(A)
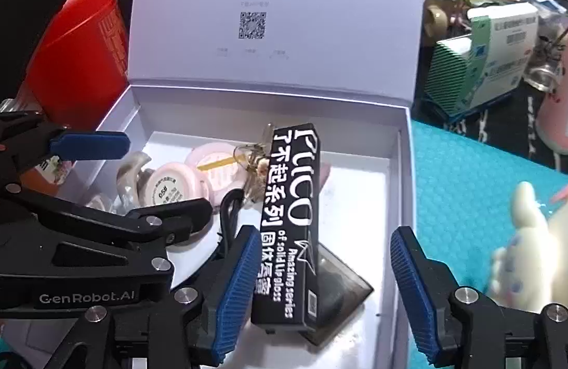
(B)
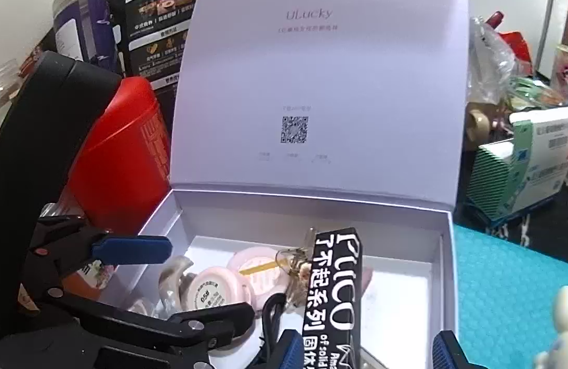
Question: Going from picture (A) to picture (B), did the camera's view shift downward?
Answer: No

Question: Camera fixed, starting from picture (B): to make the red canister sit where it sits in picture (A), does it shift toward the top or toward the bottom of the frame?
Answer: Toward the top

